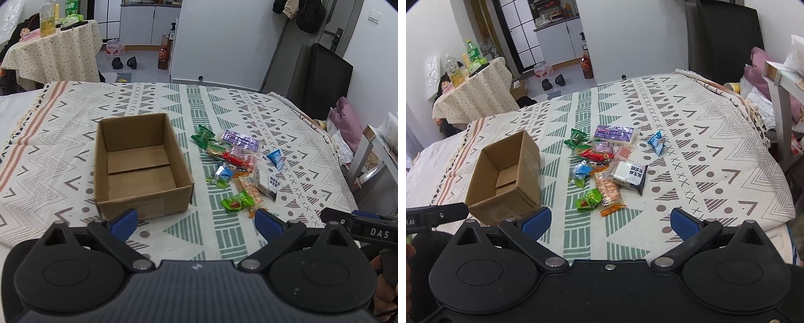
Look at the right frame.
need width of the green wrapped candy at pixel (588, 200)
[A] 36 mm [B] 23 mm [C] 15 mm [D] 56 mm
A

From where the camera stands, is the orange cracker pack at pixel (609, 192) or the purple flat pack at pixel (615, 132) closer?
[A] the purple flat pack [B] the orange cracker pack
B

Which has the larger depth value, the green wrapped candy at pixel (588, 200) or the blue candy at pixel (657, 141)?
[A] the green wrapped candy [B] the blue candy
B

